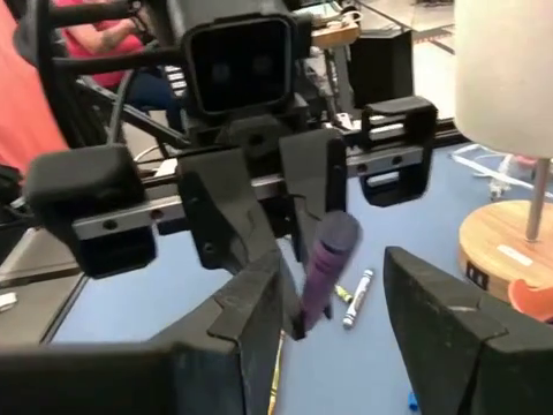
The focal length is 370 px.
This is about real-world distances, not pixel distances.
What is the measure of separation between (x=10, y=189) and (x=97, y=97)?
0.28 metres

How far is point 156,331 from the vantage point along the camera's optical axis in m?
0.44

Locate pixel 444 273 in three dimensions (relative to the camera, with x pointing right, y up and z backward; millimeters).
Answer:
(38, -15, -83)

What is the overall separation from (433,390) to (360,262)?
1.282 ft

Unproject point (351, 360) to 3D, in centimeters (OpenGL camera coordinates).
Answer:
(7.2, -14.4, -35.2)

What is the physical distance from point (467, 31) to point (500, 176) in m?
0.27

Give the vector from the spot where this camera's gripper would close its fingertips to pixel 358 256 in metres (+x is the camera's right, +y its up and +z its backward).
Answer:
(0.087, -0.043, -0.357)

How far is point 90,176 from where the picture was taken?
153 millimetres

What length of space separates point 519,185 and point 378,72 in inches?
101.62

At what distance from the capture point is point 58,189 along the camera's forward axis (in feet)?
0.49

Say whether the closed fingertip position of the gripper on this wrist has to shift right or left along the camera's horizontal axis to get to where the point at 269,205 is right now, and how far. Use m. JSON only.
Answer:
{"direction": "left", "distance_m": 0.019}

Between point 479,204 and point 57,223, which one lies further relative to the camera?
point 479,204

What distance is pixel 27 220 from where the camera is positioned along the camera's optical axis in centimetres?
76.5

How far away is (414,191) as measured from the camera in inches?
8.06

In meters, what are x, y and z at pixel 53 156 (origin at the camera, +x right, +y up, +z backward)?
(-0.093, 0.021, -0.160)

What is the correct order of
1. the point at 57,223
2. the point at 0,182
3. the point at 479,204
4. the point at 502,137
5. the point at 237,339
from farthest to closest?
the point at 0,182 > the point at 479,204 > the point at 502,137 > the point at 57,223 > the point at 237,339

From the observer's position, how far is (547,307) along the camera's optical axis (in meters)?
0.33

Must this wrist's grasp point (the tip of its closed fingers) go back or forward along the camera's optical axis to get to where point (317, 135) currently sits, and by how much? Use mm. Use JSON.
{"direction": "forward", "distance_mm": 51}

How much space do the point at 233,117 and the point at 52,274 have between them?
218.5 centimetres

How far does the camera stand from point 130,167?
16.3 cm

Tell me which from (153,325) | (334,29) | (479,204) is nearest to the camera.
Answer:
(153,325)

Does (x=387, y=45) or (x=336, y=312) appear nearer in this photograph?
(x=336, y=312)

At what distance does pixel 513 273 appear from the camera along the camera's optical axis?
1.138 ft

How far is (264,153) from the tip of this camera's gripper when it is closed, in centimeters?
8.2

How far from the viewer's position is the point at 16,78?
2.61 metres

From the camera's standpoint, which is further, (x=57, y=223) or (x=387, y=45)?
(x=387, y=45)

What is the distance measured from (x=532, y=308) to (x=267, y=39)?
0.33 meters
